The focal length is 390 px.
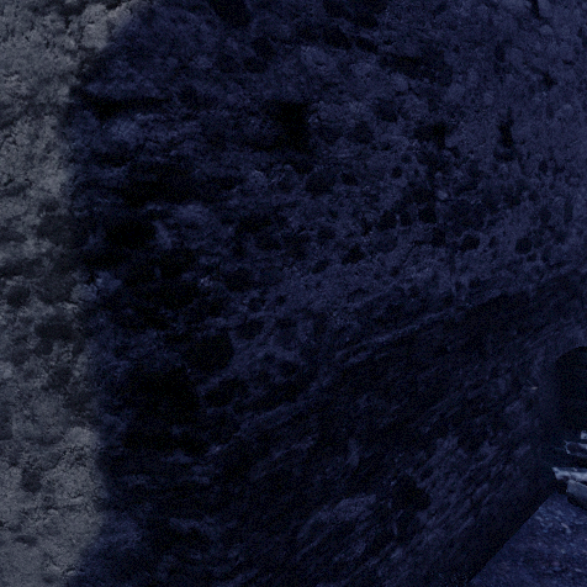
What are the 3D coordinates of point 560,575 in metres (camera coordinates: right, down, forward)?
(2.31, 2.43, 3.69)

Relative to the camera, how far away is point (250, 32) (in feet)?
6.82

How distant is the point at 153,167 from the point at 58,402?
142cm

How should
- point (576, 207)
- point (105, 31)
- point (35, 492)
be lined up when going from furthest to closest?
point (576, 207) → point (35, 492) → point (105, 31)

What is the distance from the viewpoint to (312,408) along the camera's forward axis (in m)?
2.53

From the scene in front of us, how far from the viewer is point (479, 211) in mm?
3328

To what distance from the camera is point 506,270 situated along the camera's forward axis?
12.0 feet

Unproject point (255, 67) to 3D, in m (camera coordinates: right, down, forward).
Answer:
(-0.21, -1.27, 2.11)

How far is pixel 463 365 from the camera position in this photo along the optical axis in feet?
11.1

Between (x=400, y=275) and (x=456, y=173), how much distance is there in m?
1.02

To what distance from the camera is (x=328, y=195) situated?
8.07 ft

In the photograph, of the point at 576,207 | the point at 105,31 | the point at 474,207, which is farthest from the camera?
the point at 576,207

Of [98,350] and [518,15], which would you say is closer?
[98,350]

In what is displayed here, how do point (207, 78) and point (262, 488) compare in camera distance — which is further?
point (262, 488)

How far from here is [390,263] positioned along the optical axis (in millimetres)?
2802

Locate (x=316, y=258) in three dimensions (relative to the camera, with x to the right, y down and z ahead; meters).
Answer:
(0.14, -0.23, 2.45)

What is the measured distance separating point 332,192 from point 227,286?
917mm

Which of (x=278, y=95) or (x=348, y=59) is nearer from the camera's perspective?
(x=278, y=95)

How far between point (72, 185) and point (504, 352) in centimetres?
373

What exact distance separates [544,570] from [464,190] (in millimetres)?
3422

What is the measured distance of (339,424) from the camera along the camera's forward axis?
105 inches

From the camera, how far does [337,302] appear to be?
2567 mm

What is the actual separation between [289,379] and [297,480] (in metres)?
0.64
